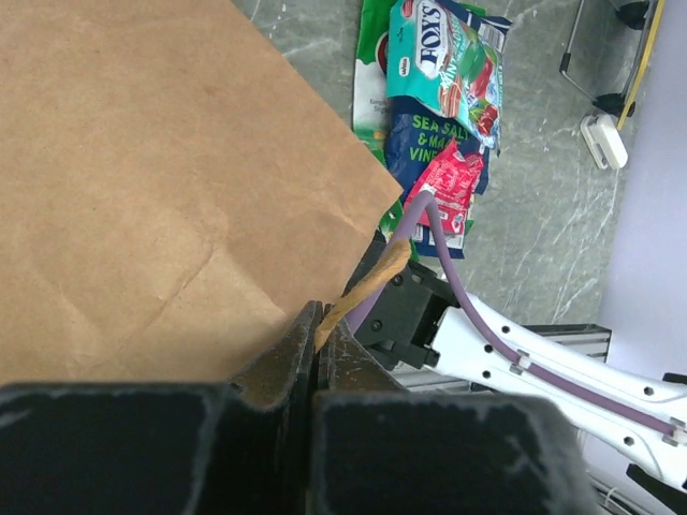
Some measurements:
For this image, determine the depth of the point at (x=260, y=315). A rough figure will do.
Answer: 15 centimeters
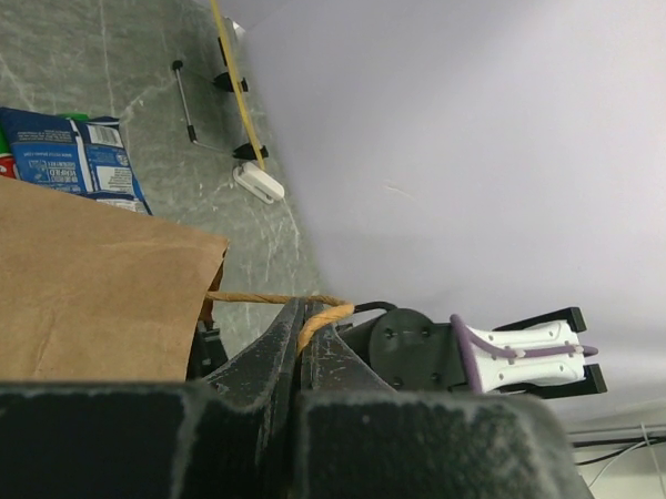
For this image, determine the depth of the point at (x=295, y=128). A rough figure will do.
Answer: 97 centimeters
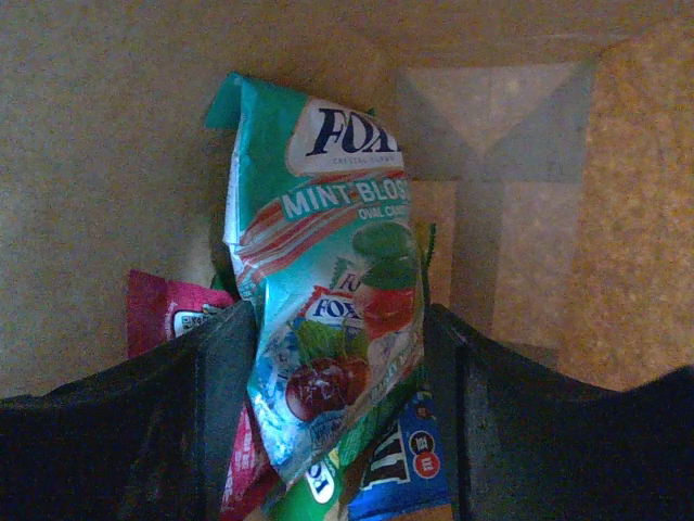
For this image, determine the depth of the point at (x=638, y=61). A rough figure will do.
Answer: 21 centimeters
